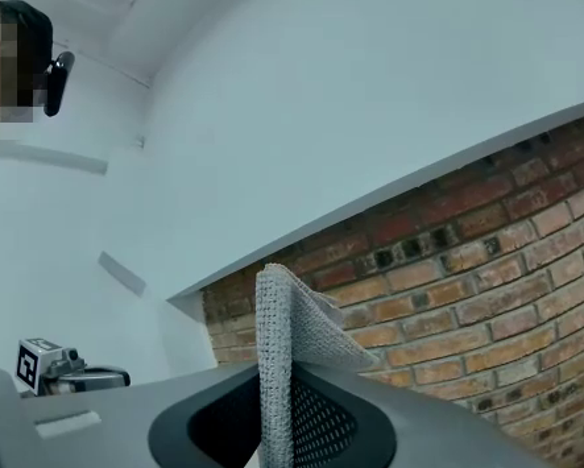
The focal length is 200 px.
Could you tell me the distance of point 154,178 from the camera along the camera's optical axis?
0.819m

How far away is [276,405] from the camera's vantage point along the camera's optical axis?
0.068 metres

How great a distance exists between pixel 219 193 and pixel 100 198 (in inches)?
25.54

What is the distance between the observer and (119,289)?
0.620 meters

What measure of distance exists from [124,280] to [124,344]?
0.261m

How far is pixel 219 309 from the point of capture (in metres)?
0.719

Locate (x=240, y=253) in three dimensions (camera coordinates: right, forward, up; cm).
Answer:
(-12.8, 48.0, -4.8)

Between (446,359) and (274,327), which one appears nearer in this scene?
(274,327)

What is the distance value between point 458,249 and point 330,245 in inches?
11.99

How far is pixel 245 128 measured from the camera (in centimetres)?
52.3

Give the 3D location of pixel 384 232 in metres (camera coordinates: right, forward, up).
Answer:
(0.220, 0.455, 0.007)

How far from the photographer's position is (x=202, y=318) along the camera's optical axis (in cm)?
75.9

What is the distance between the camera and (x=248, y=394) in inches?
2.63

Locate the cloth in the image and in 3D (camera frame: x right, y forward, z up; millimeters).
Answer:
(289, 356), at (-1, 77, -54)

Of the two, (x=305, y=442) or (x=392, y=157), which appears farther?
(x=392, y=157)

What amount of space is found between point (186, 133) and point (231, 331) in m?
0.797

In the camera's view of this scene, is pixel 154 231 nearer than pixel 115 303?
No

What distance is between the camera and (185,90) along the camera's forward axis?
0.790 m
